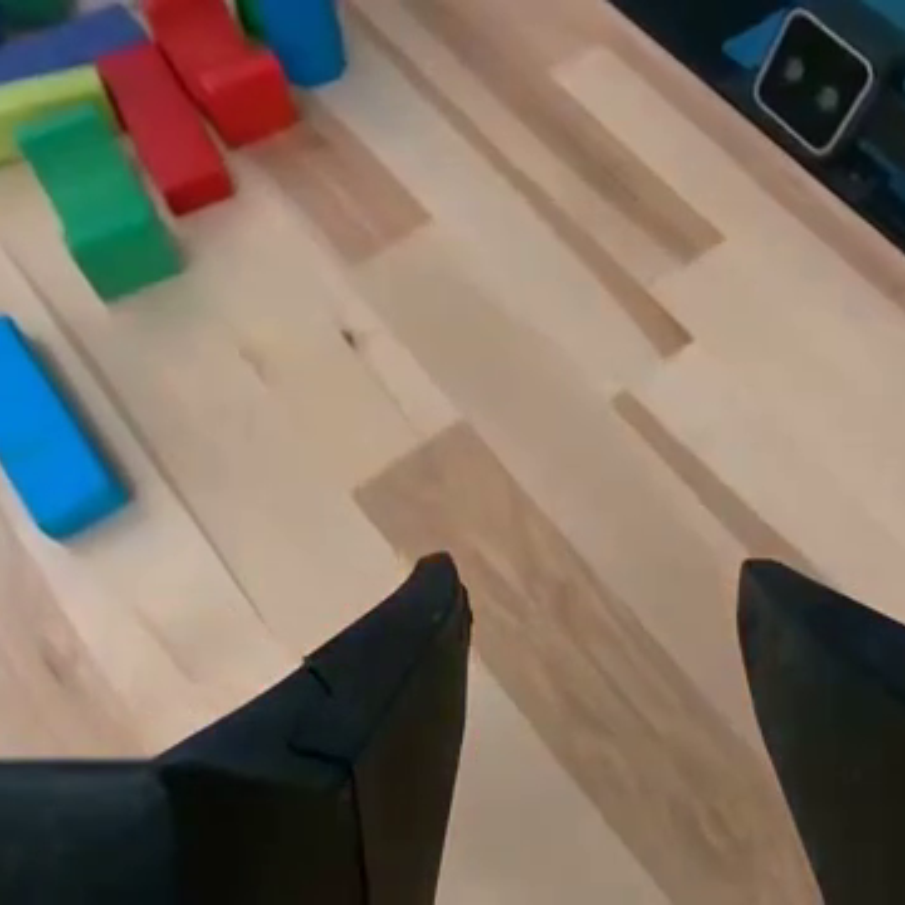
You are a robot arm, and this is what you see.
[request] If the image were mistakenly rotated 180 degrees, which side of centre would the blue bar land on, left or right?
[reply] right
[request] To shove the blue bar toward the middle of the image, which side of it do you press on, right or left?
[reply] left
